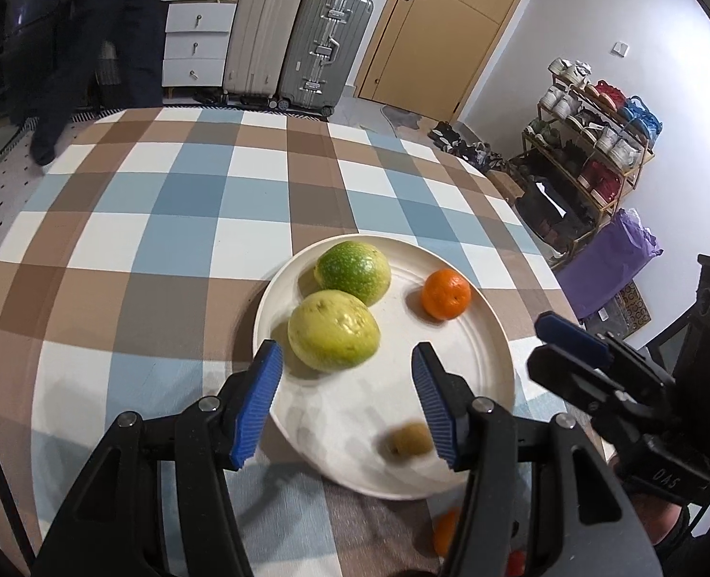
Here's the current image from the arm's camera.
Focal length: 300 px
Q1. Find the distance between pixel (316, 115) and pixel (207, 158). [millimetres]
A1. 1375 mm

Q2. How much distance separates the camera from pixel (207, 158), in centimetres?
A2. 27.0 cm

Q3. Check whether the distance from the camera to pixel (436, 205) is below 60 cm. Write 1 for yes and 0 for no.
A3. 1

